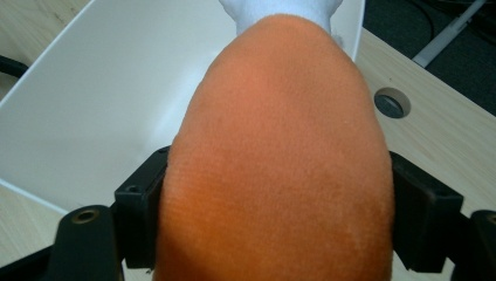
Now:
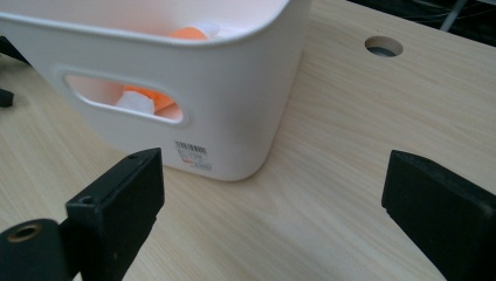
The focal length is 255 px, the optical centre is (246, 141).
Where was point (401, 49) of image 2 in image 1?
[409, 109]
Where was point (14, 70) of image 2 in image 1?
[4, 83]
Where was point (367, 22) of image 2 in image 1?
[382, 66]
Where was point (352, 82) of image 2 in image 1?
hidden
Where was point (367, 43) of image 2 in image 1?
[377, 93]
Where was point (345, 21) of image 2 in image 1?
[360, 61]
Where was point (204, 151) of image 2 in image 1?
hidden
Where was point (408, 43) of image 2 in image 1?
[417, 102]
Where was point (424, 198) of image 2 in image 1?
on the gripper
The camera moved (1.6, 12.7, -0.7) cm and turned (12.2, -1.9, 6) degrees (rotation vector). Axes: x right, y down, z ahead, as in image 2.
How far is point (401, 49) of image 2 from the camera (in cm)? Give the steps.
Same point in image 1: (409, 109)
Lens distortion: small
Without the rotation = (409, 109) rotated by (-12.2, 1.9, -6) degrees = (418, 146)
Parallax in y = 146 - 49 = 97 px
Pixels from centre = 146 - 141 = 5 px
Depth = (focal length * move down - pixels from centre * move ahead) / parallax = (255 * 12.7 - 5 * (-0.7)) / 97 = (3238.5 - (-3.5)) / 97 = 3242 / 97 = 33.4 cm
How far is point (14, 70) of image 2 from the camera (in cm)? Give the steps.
Same point in image 1: (4, 83)
Lens distortion: small
Without the rotation = (4, 83) rotated by (-12.2, 1.9, -6) degrees = (21, 163)
Parallax in y = 163 - 70 = 93 px
Pixels from centre = 163 - 141 = 22 px
Depth = (focal length * move down - pixels from centre * move ahead) / parallax = (255 * 12.7 - 22 * (-0.7)) / 93 = (3238.5 - (-15.4)) / 93 = 3253.9 / 93 = 35.0 cm
